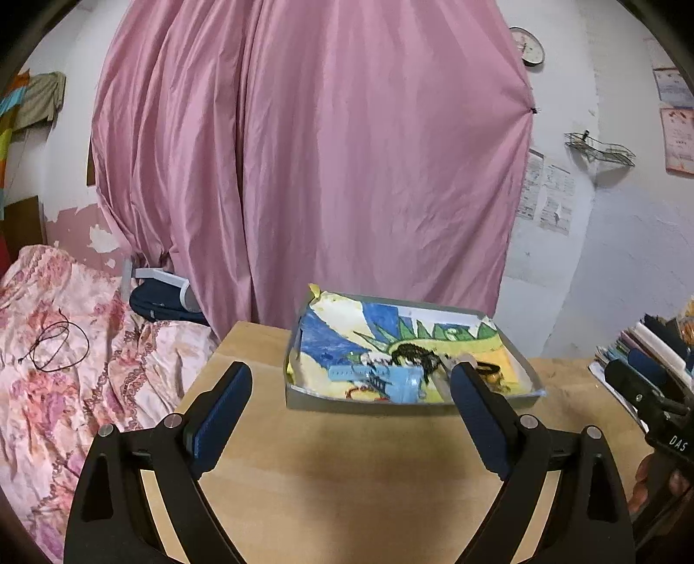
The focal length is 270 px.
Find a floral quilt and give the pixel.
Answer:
[65, 347]

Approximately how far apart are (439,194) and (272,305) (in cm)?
66.9

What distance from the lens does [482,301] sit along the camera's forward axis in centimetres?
90.5

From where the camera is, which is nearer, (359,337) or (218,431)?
(218,431)

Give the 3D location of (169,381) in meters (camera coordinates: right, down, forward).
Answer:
(-0.428, 0.213, 0.508)

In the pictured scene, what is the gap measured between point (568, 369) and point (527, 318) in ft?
2.415

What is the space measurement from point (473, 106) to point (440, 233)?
1.503 ft

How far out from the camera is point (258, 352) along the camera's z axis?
34.8 centimetres

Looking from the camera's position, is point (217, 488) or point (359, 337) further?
point (359, 337)

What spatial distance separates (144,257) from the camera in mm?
828

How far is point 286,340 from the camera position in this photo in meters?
0.385

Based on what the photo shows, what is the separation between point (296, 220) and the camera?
0.854m

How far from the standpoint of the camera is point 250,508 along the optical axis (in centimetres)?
15.4

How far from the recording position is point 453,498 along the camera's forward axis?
0.593 feet

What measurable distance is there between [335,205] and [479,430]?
84.6cm

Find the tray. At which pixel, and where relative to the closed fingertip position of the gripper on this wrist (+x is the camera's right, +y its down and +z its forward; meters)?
[304,397], offset (-0.045, 0.073, 0.126)

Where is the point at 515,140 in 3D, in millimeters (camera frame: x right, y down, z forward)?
(569, -521, 668)

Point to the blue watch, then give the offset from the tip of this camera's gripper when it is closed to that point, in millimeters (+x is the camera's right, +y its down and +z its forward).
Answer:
(405, 385), offset (62, 65, 142)

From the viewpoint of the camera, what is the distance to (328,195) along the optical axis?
32.89 inches

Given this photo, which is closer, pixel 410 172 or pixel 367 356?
pixel 367 356
